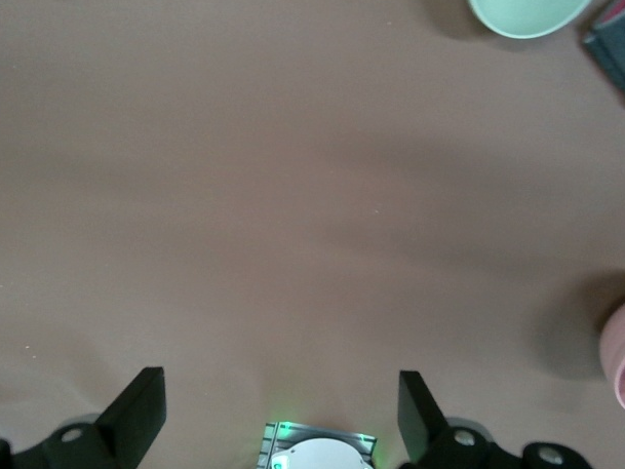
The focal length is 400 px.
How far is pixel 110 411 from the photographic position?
117 millimetres

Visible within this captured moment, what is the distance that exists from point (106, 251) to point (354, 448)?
522mm

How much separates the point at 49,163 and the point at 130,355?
0.31 m

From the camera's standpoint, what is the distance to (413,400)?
12.6 centimetres

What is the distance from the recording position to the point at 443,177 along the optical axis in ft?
1.59

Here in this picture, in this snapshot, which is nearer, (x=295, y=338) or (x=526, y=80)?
(x=526, y=80)

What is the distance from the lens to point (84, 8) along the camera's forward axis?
41.3 centimetres

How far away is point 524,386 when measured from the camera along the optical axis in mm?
627

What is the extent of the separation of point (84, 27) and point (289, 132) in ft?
0.80

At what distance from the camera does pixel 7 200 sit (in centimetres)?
50.7

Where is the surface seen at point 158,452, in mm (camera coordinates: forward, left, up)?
(719, 282, -398)

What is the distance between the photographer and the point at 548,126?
1.492 ft

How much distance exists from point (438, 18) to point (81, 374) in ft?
2.35

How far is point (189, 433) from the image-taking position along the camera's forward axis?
695 mm

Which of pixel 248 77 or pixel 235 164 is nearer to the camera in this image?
pixel 248 77

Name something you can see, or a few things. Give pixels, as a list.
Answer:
- pink bowl (623, 361)

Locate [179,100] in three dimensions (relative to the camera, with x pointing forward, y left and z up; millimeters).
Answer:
(451, 152, 154)
